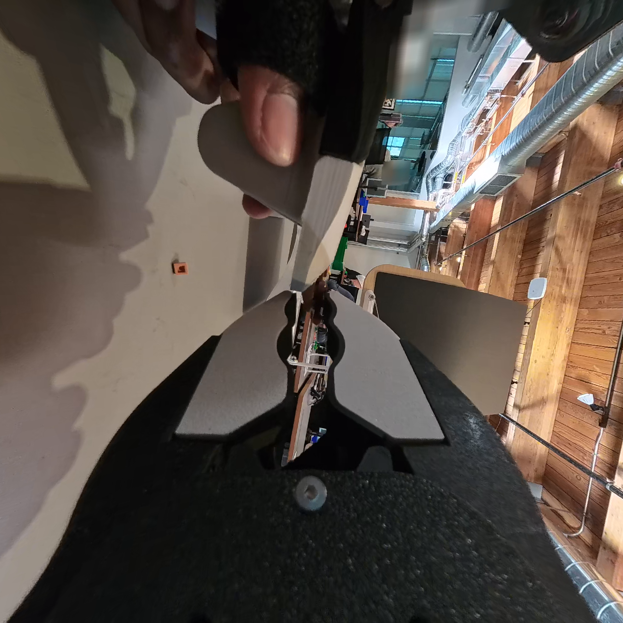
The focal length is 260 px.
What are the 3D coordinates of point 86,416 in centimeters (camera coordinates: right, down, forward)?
(-11.6, 5.5, 13.5)

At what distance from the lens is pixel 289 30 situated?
0.225 feet

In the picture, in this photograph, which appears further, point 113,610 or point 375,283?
point 375,283

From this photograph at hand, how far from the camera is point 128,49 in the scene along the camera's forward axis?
123 mm

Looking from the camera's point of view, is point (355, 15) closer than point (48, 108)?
Yes

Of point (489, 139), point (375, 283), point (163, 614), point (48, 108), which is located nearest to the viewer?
point (163, 614)

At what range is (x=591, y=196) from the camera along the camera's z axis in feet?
9.483

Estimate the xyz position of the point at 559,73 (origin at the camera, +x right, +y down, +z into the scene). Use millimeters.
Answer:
(3572, -3423, 3764)

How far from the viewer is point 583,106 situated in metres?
2.455

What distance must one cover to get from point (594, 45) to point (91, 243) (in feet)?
12.858

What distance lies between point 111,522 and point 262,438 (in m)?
0.032

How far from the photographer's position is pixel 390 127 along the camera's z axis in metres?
3.752

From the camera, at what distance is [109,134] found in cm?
12.1

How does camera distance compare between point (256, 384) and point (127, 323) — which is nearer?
point (256, 384)

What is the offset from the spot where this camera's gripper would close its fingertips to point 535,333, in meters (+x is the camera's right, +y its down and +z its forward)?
(2.575, 0.256, 2.854)

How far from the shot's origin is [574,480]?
2.619 meters

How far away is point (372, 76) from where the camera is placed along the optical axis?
2.86 inches

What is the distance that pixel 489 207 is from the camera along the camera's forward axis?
4.993m

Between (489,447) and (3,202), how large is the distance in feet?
0.547

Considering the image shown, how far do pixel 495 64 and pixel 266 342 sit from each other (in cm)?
736.6

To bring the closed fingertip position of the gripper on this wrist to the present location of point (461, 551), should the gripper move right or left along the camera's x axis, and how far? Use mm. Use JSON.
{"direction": "right", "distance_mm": 25}

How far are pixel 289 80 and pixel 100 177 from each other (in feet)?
0.333

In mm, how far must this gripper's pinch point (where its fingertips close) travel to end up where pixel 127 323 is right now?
106

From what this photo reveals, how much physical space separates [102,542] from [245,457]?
0.027m

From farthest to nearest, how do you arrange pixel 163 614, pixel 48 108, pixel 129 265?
pixel 129 265 → pixel 48 108 → pixel 163 614

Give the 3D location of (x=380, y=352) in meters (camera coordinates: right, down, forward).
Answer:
(0.024, 0.014, 0.090)

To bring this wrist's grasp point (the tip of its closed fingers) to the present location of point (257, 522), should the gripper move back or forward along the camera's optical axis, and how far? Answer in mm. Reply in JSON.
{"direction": "back", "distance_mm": 99}
